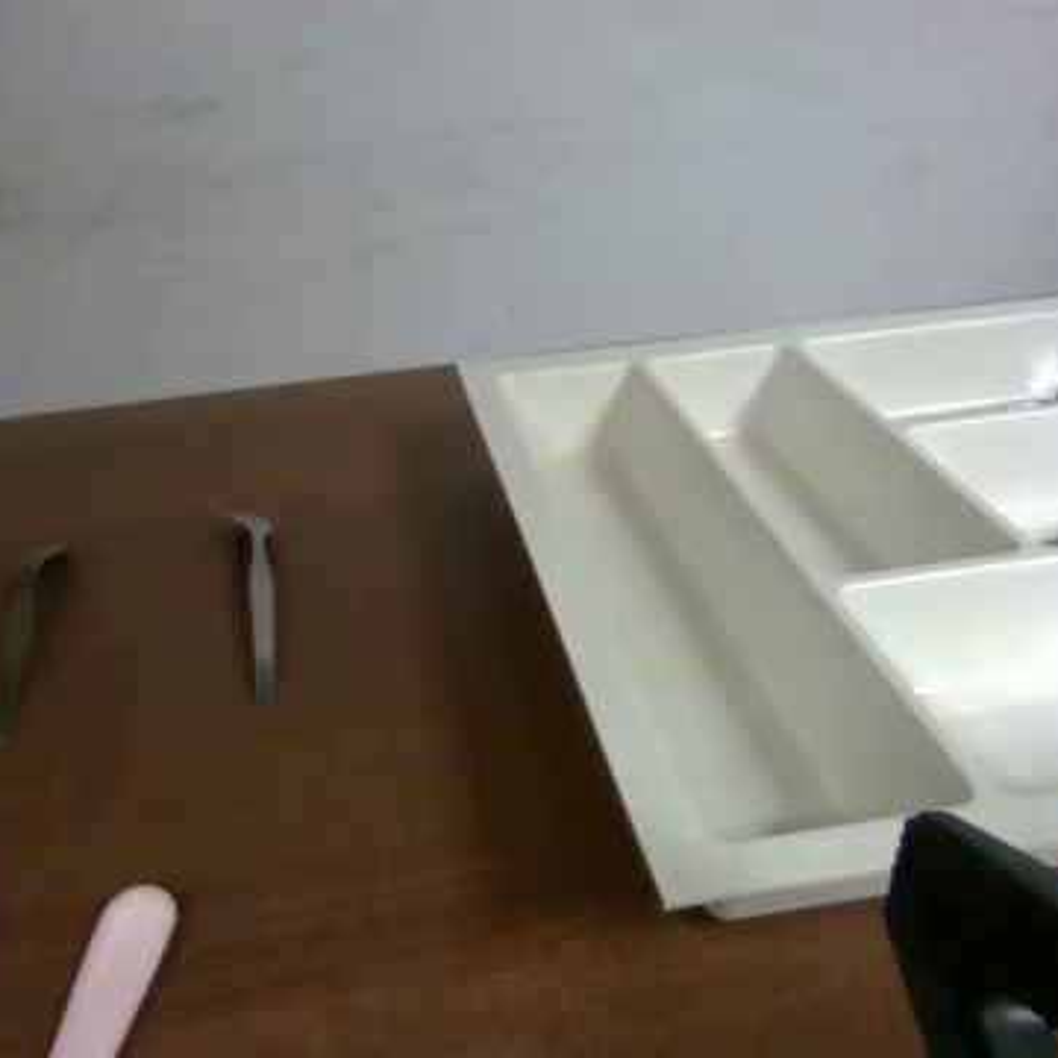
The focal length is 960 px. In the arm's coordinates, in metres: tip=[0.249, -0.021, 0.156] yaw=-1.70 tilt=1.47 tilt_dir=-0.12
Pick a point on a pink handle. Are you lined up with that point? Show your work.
Pink handle: at (139, 912)
Where the gripper would land if lowered vertically: below the picture
Gap right in the picture ≈ -0.098 m
Gap up in the picture ≈ 0.113 m
Picture right, in the arm's axes = (cos(yaw), sin(yaw)) = (cos(-1.70), sin(-1.70)) = (-0.129, -0.992)
Picture up, in the arm's axes = (-sin(yaw), cos(yaw)) = (0.992, -0.129)
Move = gap right × picture right + gap up × picture up = -0.098 × (-0.129, -0.992) + 0.113 × (0.992, -0.129) = (0.125, 0.083) m
Goal = tip + move = (0.249, -0.021) + (0.125, 0.083) = (0.374, 0.062) m
Length of the move = √(0.125² + 0.083²) = 0.150 m
Lined up (within 0.02 m)? 0.150 ≥ 0.02, so no
